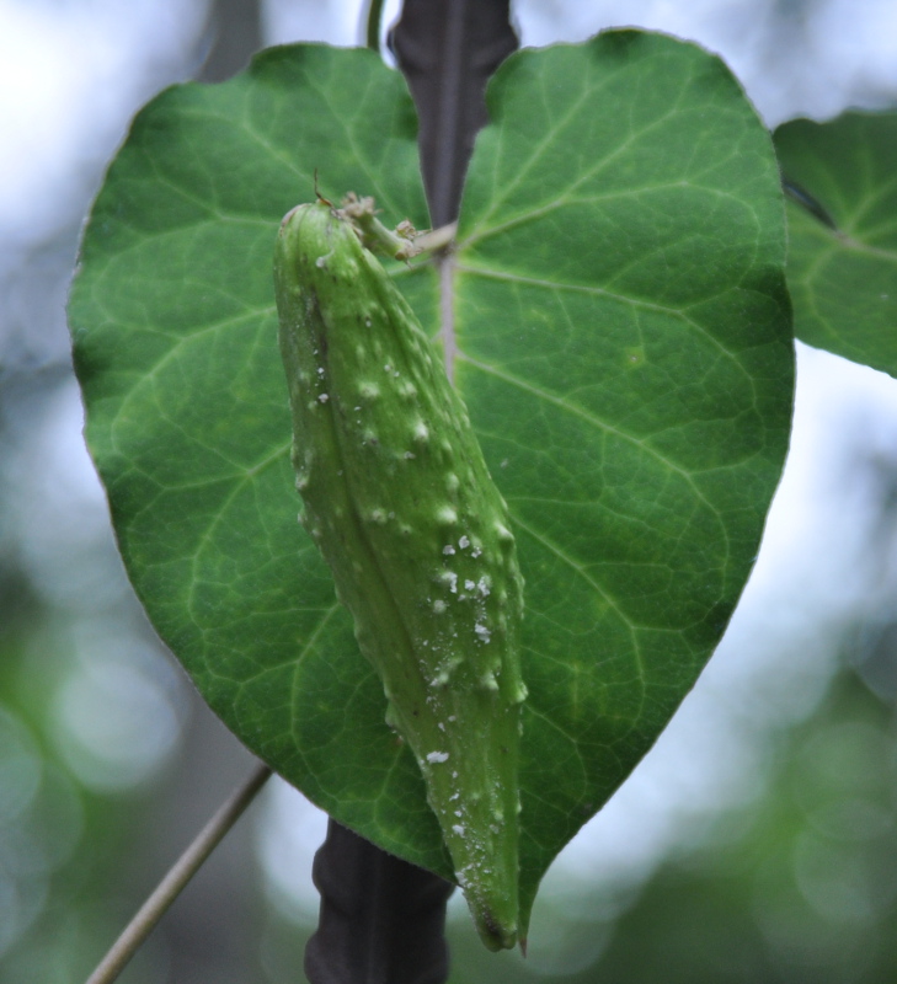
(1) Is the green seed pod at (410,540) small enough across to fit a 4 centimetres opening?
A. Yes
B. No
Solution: A
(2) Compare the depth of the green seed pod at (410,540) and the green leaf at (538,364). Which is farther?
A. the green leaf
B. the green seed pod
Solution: A
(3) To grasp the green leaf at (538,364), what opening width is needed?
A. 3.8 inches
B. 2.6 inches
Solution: A
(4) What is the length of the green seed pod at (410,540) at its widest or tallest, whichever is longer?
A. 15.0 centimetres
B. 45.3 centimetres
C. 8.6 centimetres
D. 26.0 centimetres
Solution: C
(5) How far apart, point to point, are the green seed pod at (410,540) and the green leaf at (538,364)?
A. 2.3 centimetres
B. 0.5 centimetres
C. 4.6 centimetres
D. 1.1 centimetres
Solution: C
